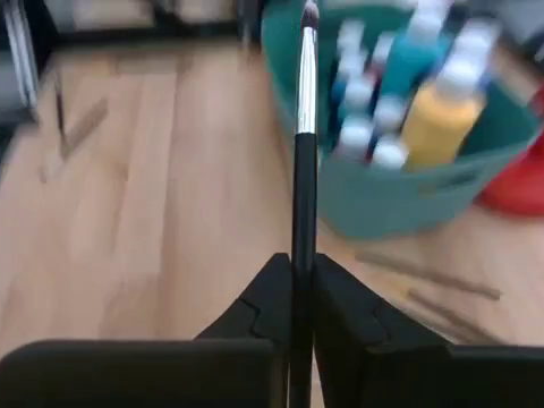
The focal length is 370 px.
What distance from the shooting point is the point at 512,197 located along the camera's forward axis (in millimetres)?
374

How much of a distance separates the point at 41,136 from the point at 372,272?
0.43 meters

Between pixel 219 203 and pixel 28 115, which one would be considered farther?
pixel 28 115

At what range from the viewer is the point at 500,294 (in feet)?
1.09

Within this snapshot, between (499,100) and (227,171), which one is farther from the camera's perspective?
(227,171)

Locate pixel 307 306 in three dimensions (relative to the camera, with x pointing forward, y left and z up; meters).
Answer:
(0.093, -0.009, -0.026)

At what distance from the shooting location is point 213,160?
0.44m

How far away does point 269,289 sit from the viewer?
79 millimetres

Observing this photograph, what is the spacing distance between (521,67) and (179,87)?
1.710 feet

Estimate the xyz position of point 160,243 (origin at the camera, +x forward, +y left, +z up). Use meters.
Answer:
(0.366, 0.112, -0.039)

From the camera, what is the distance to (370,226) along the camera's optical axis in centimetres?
33.9

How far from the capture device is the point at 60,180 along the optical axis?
0.42 metres

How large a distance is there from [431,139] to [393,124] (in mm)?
50

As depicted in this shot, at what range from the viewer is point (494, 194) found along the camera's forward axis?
1.242 ft

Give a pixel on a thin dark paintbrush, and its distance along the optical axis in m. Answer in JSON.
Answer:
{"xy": [303, 159], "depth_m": 0.108}

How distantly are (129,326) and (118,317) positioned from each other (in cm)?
1.4

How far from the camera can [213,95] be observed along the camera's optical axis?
0.52 m

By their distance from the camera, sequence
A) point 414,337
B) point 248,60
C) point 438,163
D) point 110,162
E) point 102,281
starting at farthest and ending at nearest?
point 248,60, point 110,162, point 102,281, point 438,163, point 414,337
